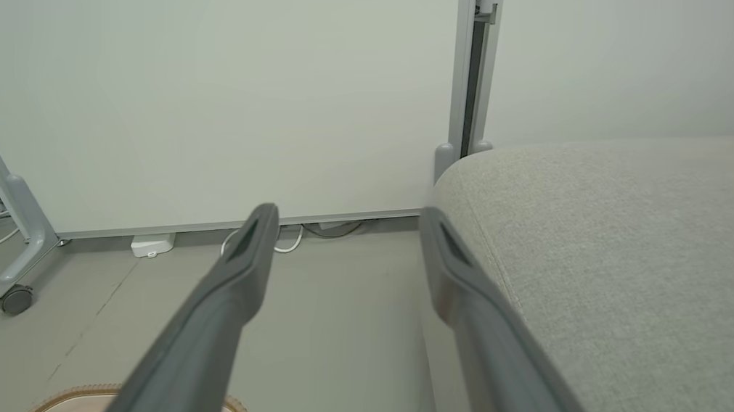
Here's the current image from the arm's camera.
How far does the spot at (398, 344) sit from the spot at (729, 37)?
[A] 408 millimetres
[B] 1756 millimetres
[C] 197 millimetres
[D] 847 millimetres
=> [D]
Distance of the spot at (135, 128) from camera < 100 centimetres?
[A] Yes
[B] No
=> [A]
